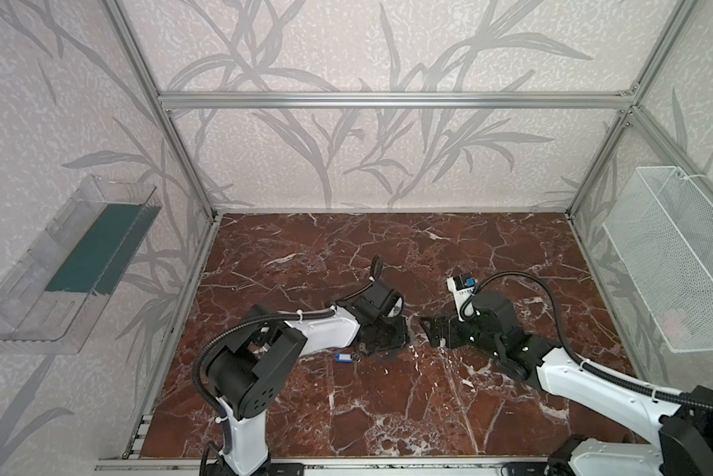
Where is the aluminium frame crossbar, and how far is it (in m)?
(604, 101), 0.973 m
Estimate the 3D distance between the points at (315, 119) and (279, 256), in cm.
40.7
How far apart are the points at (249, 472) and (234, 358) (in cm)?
25.5
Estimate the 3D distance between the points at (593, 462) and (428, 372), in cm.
37.4
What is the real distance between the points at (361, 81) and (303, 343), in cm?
70.8
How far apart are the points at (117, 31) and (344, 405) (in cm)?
94.9
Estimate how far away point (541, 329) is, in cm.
97.8
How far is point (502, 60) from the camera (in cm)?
92.2
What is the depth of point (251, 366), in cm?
50.1
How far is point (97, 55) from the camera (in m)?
0.788
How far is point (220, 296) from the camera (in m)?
1.044
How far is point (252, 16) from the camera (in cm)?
84.2
